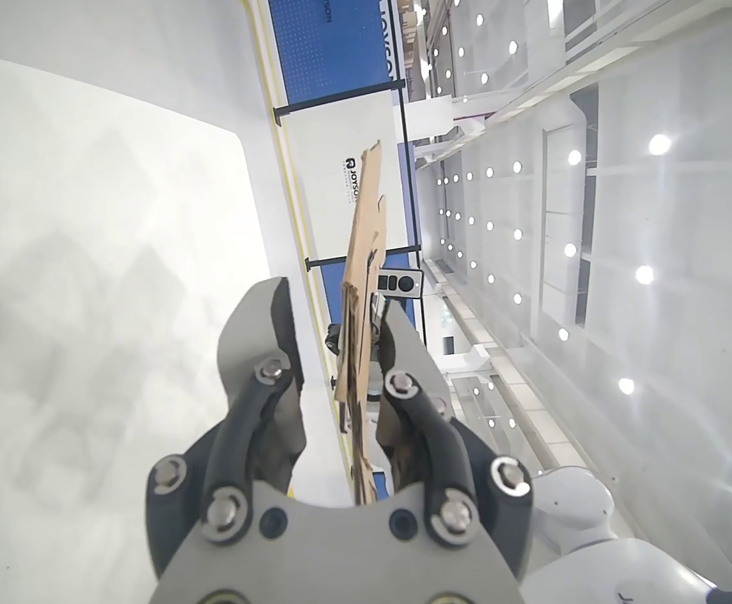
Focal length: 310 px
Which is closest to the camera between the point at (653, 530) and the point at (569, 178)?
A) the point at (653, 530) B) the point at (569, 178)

A)

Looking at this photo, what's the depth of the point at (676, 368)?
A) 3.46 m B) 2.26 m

A)

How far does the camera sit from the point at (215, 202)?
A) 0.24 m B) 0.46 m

B)

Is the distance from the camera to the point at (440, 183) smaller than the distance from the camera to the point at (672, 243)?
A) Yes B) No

B)

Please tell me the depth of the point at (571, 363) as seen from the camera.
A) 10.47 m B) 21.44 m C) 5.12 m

C)

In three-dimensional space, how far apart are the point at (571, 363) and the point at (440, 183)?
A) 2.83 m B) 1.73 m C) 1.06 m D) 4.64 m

D)

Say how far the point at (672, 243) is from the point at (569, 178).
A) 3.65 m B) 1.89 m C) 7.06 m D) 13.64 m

B)

